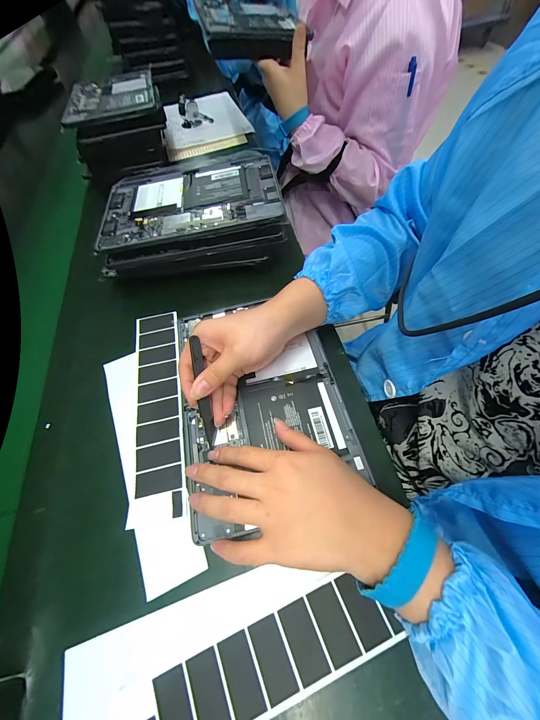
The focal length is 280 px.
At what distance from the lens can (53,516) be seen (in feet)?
0.946

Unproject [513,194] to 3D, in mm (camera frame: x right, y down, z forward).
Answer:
(145, -99, 168)

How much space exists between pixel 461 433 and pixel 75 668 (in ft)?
1.250

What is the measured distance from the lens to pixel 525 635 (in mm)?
153

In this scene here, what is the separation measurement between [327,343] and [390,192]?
0.594 ft

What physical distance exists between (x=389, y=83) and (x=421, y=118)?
9.5 cm

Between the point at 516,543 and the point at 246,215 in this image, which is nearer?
the point at 516,543

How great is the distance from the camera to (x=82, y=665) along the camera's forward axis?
23.0 centimetres

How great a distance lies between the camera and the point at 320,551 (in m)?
0.198

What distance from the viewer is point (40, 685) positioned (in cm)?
22.7

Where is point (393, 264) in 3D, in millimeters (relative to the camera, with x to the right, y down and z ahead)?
(141, -109, 322)

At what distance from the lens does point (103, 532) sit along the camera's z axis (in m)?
0.276

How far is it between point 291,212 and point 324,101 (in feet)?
0.777

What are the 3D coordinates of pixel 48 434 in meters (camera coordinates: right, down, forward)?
(-0.262, 0.088, 0.334)

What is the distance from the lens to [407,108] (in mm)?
456

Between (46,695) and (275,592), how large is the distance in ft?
0.639

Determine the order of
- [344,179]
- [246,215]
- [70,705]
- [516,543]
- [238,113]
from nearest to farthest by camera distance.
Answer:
[516,543] → [70,705] → [246,215] → [344,179] → [238,113]

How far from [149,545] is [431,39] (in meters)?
0.739

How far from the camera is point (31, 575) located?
0.261 metres

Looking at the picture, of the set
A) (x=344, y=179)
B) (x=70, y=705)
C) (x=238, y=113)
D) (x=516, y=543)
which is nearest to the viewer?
(x=516, y=543)

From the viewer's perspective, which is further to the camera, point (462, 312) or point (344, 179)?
point (344, 179)

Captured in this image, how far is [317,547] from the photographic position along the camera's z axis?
0.198 meters

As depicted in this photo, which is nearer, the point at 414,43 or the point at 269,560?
the point at 269,560
